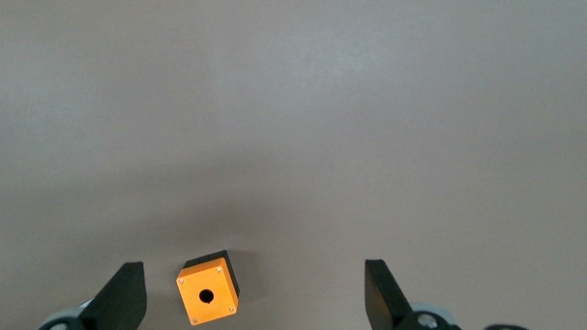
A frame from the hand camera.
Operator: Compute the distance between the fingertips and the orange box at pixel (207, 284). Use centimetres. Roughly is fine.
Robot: 44 cm
